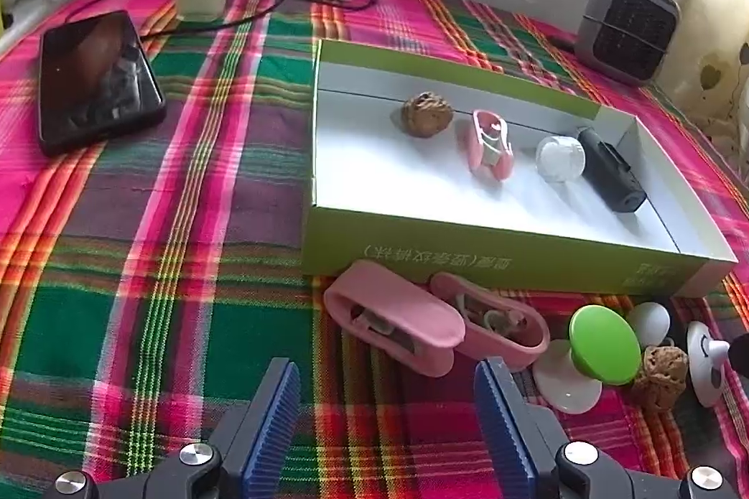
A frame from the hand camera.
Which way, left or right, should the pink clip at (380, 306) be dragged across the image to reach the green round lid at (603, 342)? Right.
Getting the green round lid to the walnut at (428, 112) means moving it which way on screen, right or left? Left.
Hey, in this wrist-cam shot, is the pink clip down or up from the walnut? Down.
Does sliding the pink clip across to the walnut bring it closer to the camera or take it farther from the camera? Farther.
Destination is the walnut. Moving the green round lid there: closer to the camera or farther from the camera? Farther.
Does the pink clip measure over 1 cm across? Yes.
